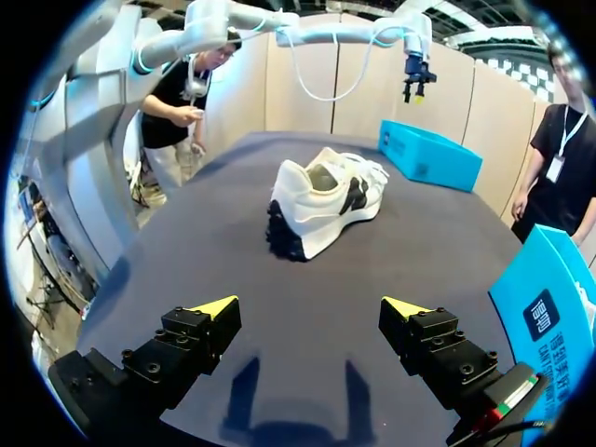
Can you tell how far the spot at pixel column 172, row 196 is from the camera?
15.2 in
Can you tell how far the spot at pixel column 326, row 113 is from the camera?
62.5 in
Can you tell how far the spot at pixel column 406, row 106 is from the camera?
58.2 in
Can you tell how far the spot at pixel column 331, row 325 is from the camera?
7.6 in
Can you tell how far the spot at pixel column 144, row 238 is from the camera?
10.5 in
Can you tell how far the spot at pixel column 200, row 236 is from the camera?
11.4 in
